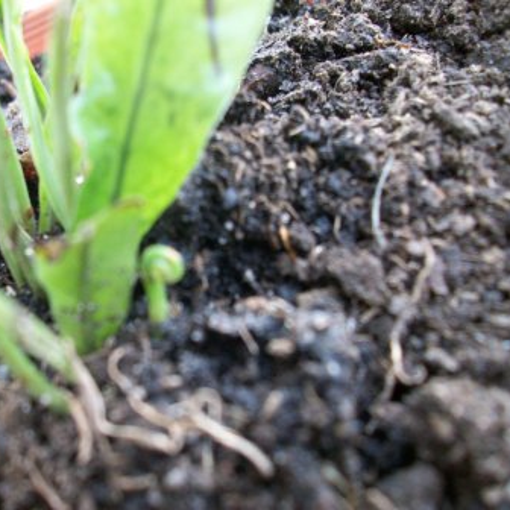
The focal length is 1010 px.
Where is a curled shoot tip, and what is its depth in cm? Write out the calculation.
Location: (160, 278)
Edges: (155, 322), (163, 245)
Size in the image = sqrt((163 - 155)^2 + (322 - 245)^2) = 77 px
Physical size ≈ 1.4 cm
Depth = focal length * physical size / size in the image = 1010 * 1.4 / 77 = 18.4 cm
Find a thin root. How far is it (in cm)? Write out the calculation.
Location: (185, 421)
Edges: (108, 372), (272, 463)
Size in the image = sqrt((272 - 108)^2 + (463 - 372)^2) = 188 px
Physical size ≈ 3.2 cm
Depth = focal length * physical size / size in the image = 1010 * 3.2 / 188 = 17.2 cm
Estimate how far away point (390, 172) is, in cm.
21.2
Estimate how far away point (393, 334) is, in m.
0.19
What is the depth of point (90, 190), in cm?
19.3
